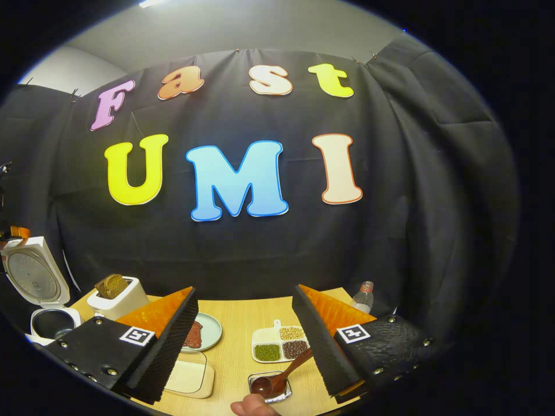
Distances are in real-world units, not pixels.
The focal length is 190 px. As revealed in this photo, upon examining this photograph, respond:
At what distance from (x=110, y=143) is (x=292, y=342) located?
40.93 inches

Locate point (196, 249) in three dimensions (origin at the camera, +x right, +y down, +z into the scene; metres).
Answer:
(-0.276, 0.166, 0.580)

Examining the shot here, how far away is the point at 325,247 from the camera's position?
63.8cm

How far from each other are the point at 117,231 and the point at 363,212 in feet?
3.131

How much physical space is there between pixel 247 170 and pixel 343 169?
1.130 feet

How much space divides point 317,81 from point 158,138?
2.408 ft

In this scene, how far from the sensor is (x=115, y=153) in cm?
49.1

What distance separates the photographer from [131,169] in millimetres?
519

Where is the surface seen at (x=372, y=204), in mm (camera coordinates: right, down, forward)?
(372, -18, 653)

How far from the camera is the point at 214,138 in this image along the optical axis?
58.0cm

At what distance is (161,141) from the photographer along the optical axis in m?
0.538

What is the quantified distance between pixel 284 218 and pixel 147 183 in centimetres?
50.8

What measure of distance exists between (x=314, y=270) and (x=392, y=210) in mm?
405

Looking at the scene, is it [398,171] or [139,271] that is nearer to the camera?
[139,271]

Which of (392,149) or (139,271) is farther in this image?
(392,149)

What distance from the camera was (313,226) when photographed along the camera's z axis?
0.629 metres

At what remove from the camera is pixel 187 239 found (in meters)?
0.574

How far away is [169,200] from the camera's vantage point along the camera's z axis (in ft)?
1.833

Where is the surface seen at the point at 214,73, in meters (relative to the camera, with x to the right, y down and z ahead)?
(-0.234, -0.679, 0.568)

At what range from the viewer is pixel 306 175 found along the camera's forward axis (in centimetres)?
62.4
